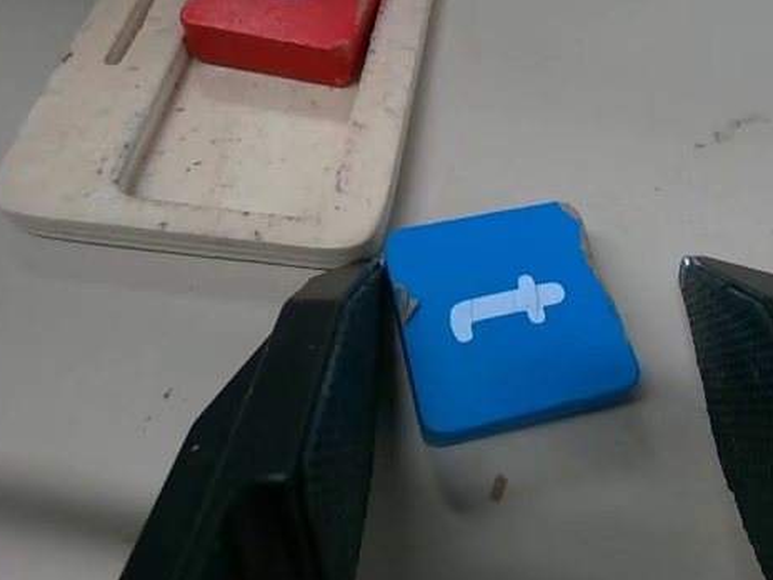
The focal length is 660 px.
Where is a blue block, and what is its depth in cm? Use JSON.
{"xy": [517, 344], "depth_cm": 8.9}
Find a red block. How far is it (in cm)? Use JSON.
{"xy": [284, 4], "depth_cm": 11.4}
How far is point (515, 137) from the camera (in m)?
0.112
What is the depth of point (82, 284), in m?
0.092
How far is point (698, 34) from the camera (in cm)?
13.0
